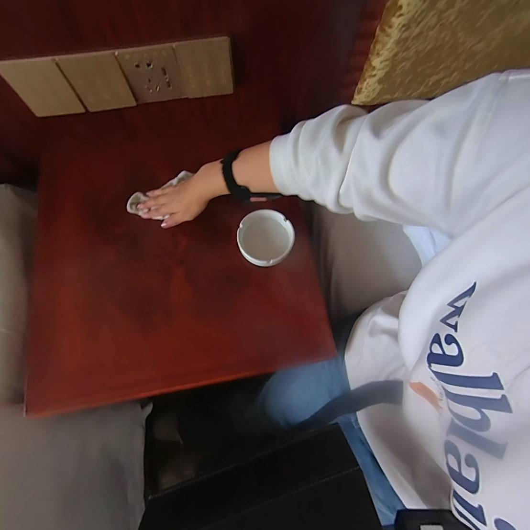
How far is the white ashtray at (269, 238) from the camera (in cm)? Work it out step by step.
Endpoints: (236, 238), (295, 238)
Physical span ≈ 10.6 cm
Span in the image = 295 - 236 = 59 px
Focal length ≈ 280 px
Depth = focal length × physical span / span in the image = 280 × 10.6 / 59 = 50.3 cm
